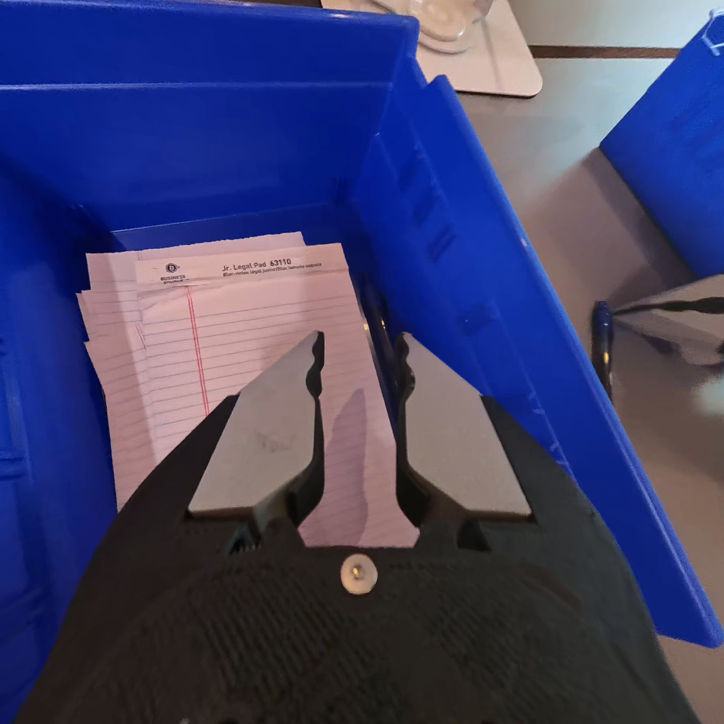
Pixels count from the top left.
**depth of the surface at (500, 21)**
33.6 centimeters

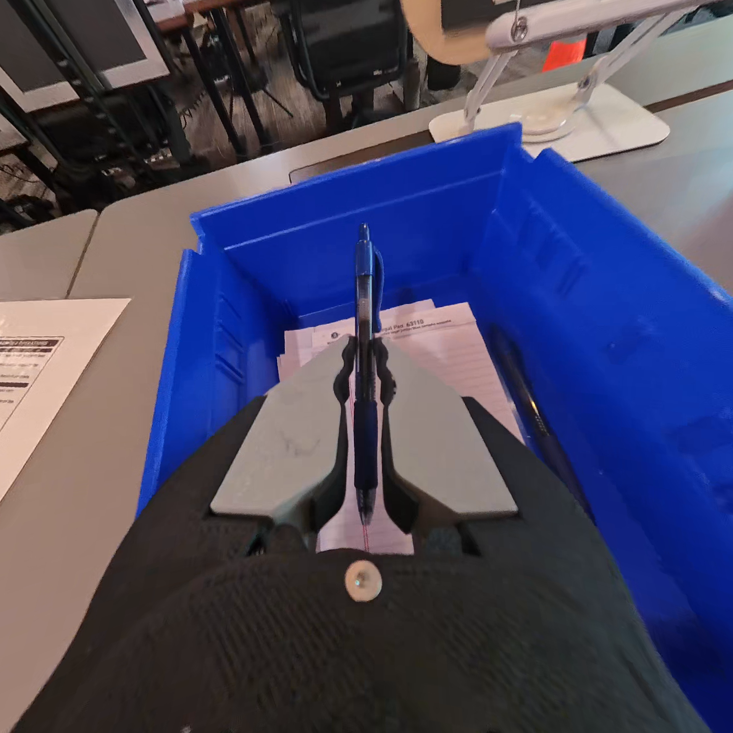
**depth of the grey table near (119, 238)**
39.1 centimeters

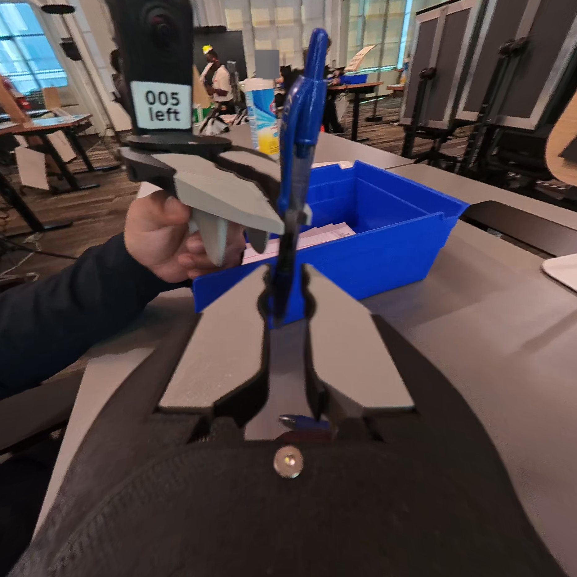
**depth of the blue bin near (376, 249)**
25.6 centimeters

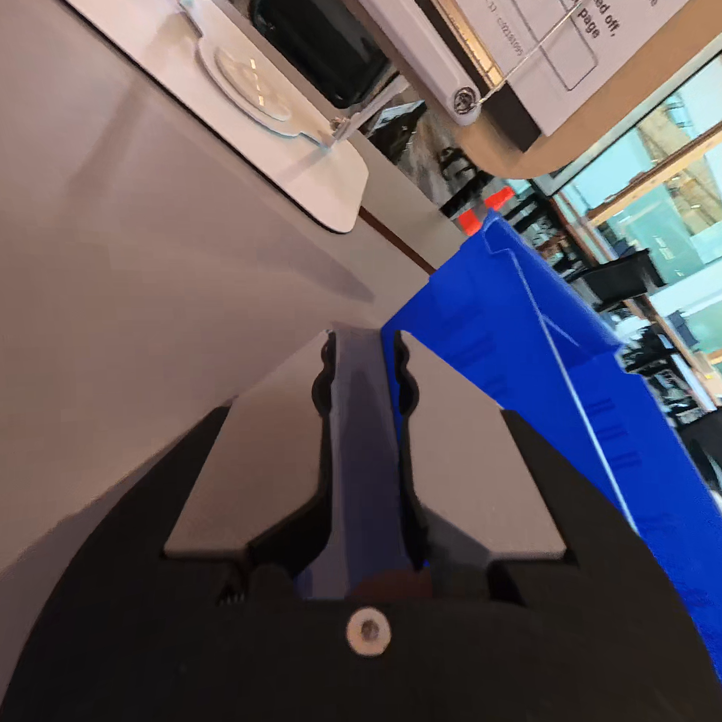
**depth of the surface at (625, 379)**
31.1 centimeters

